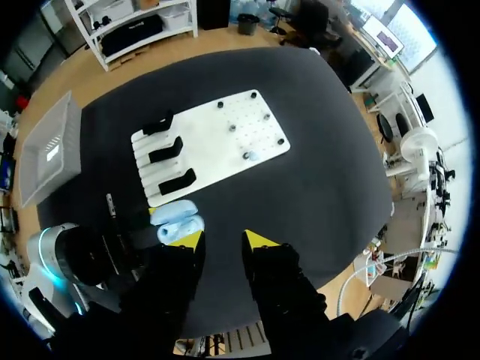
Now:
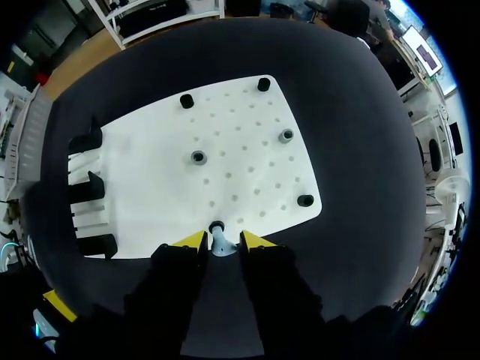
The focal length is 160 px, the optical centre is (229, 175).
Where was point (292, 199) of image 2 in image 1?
[275, 142]
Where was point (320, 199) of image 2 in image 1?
[288, 141]
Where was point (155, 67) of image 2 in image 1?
[190, 85]
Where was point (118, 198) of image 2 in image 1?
[187, 155]
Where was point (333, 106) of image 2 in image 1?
[289, 100]
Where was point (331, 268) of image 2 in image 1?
[306, 179]
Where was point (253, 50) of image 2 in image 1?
[244, 75]
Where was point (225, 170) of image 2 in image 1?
[244, 133]
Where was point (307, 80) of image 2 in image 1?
[274, 89]
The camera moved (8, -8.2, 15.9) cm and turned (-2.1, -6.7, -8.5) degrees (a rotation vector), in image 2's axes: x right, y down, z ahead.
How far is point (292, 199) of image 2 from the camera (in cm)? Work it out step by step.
In image 1: (275, 142)
Lens distortion: small
With the camera's turn undone = (275, 142) rotated by (2.1, 6.7, 8.5) degrees = (302, 143)
Shift in y = 143 − 199 = -56 px
Pixels from centre = 143 − 175 = -32 px
Depth = (focal length × move down − pixels from centre × move ahead) / shift = (160 × (-8.2) − (-32) × 15.9) / (-56) = (-1312 − (-508.8)) / (-56) = -803.2 / (-56) = 14.3 cm
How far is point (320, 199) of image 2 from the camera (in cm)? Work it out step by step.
In image 1: (288, 141)
Lens distortion: too large to triangulate
Depth by eye ≈ 13.5 cm
